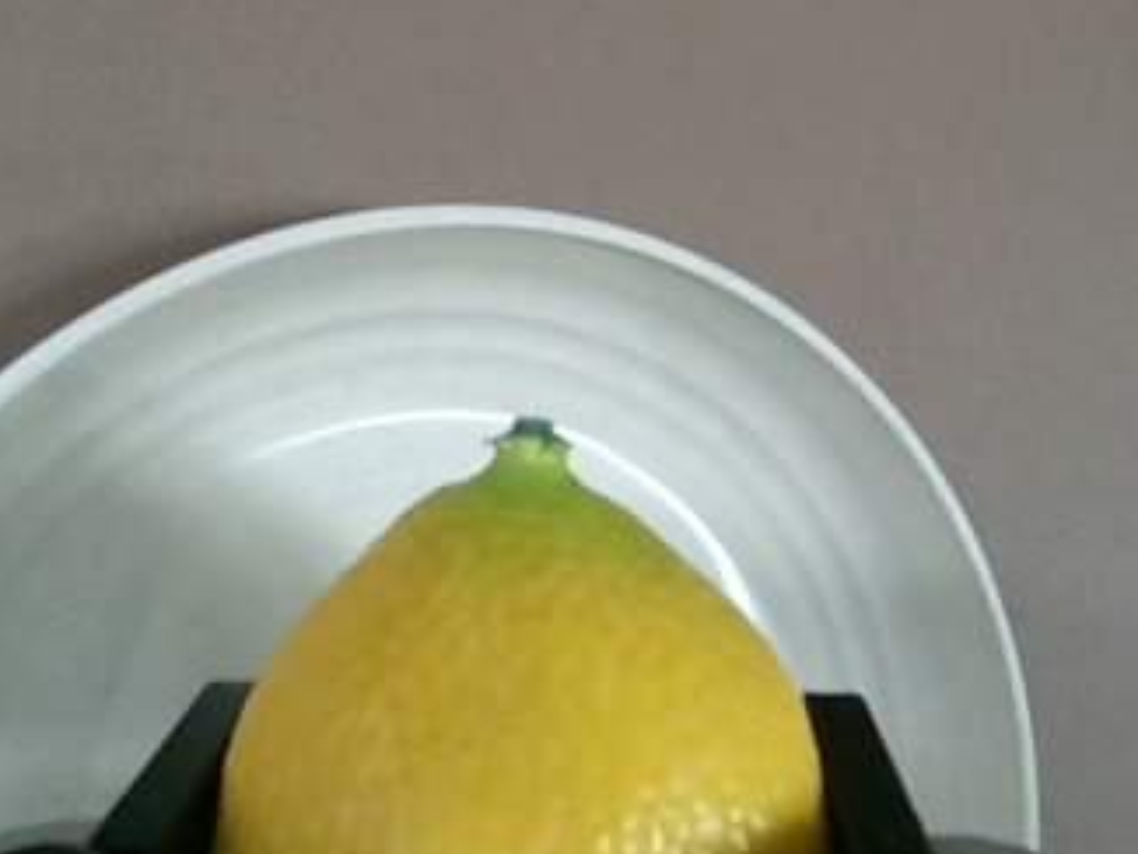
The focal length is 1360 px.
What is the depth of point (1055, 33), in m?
0.281
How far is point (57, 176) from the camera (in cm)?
19.0
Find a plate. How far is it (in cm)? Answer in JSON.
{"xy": [54, 579], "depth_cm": 17.5}
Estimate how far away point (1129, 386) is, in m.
0.282
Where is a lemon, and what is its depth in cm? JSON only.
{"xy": [526, 789], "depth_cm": 11.3}
